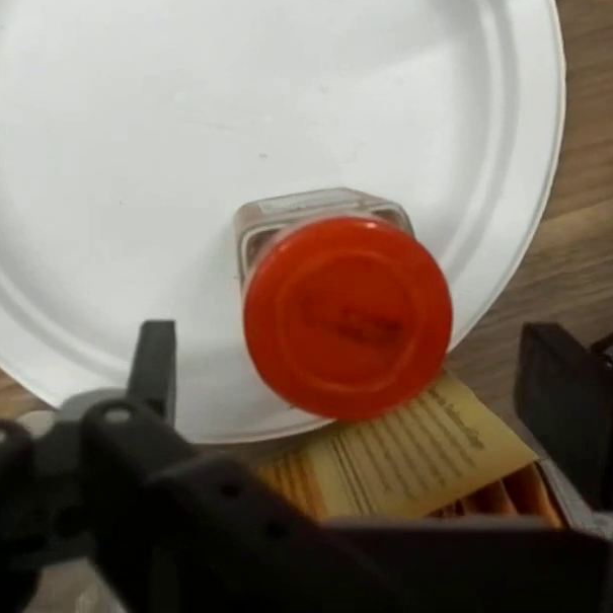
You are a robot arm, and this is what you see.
As far as I can tell, the red cap at [348, 319] is 153 millimetres from the camera.
The camera sees the white plate at [209, 57] at a depth of 251 millimetres.
A grasp on the red cap at [348, 319] requires a jaw opening of about 43 millimetres.
